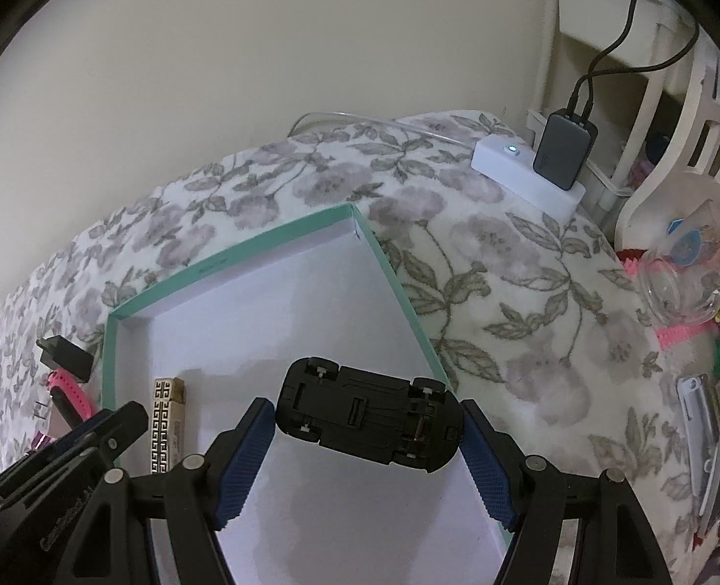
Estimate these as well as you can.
In this photo, does the point at column 377, row 534 lie less than 7.7 centimeters from the point the shot was taken from?
A) No
B) Yes
=> A
In this photo, does the point at column 341, row 442 lie less than 22 centimeters from the point the shot was taken from?
A) No
B) Yes
=> B
In this photo, does the white power strip @ column 527, row 178 lie less than 10 centimeters from the point the shot was taken from?
A) Yes
B) No
=> B
In this photo, does the black toy car @ column 368, row 417 lie less than 5.4 centimeters from the point the shot was taken from?
A) No
B) Yes
=> A
In this photo, does the point at column 407, row 477 lie less than 30 centimeters from the point the shot was taken from?
A) Yes
B) No
=> A
In this photo, does the point at column 501, row 149 lie less than 20 centimeters from the point the shot was taken from?
A) No
B) Yes
=> A
What distance is the point at column 544, row 284 from the camera at?
A) 20 centimeters
B) 41 centimeters
=> A
Find the depth of the point at column 187, row 300.
A) 22 centimeters
B) 16 centimeters
=> A
